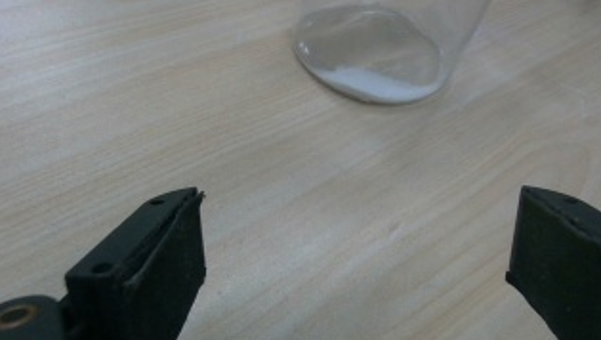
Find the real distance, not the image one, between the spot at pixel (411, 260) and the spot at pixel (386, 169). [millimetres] About 38mm
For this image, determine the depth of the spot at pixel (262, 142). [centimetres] About 15.9cm
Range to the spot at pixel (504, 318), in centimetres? About 12.9cm
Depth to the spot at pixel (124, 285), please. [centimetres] About 6.3cm
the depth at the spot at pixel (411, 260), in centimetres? About 13.7cm
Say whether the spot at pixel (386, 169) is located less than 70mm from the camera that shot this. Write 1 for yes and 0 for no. 0
